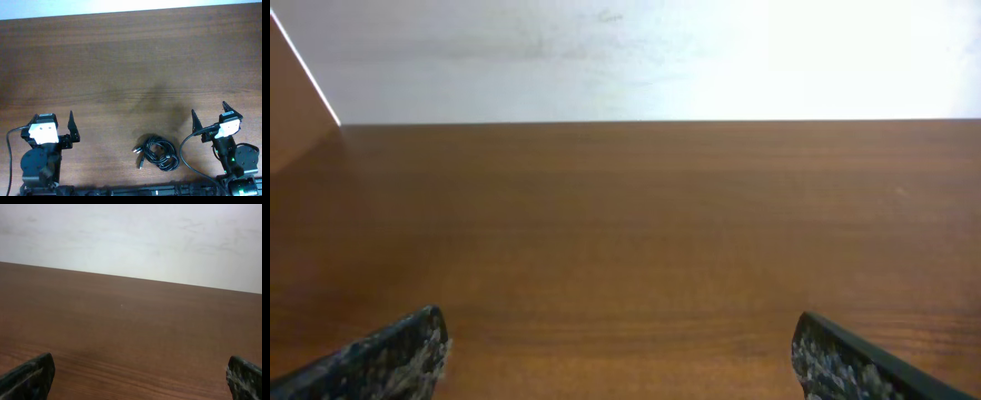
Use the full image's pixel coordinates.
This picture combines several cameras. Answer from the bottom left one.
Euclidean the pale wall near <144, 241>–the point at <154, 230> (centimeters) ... 4.7
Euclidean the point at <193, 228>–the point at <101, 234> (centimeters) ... 29.8
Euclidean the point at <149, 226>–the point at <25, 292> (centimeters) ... 42.0
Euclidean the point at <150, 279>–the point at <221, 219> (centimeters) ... 28.5
